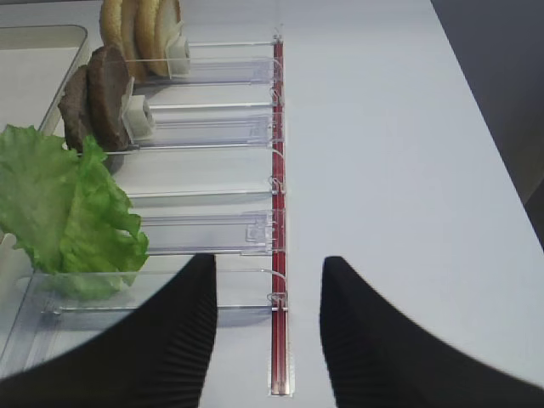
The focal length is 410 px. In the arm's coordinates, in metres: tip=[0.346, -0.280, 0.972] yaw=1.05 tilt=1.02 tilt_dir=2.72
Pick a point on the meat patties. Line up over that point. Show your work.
Meat patties: at (98, 101)
Going straight down, the gripper lands at: (313, 395)
Offset right in the image: about -0.152 m
Offset up in the image: about 0.198 m
Image right, in the arm's axes = (cos(yaw), sin(yaw)) = (cos(1.05), sin(1.05)) = (0.498, 0.867)
Image up, in the arm's axes = (-sin(yaw), cos(yaw)) = (-0.867, 0.498)
Move = offset right * image right + offset up * image up = -0.152 * (0.498, 0.867) + 0.198 * (-0.867, 0.498) = (-0.247, -0.033) m
Goal = tip + move = (0.346, -0.280) + (-0.247, -0.033) = (0.099, -0.313) m
Distance to move = sqrt((-0.247)^2 + (-0.033)^2) = 0.249 m
Lined up before moving (within 0.02 m)? 0.249 >= 0.02, so no
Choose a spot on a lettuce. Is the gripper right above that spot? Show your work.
Lettuce: at (63, 212)
Going straight down, the gripper lands at: (313, 395)
Offset right in the image: about -0.175 m
Offset up in the image: about 0.118 m
Image right, in the arm's axes = (cos(yaw), sin(yaw)) = (cos(1.05), sin(1.05)) = (0.498, 0.867)
Image up, in the arm's axes = (-sin(yaw), cos(yaw)) = (-0.867, 0.498)
Move = offset right * image right + offset up * image up = -0.175 * (0.498, 0.867) + 0.118 * (-0.867, 0.498) = (-0.189, -0.093) m
Goal = tip + move = (0.346, -0.280) + (-0.189, -0.093) = (0.157, -0.373) m
Distance to move = sqrt((-0.189)^2 + (-0.093)^2) = 0.211 m
Lined up (within 0.02 m)? 0.211 >= 0.02, so no
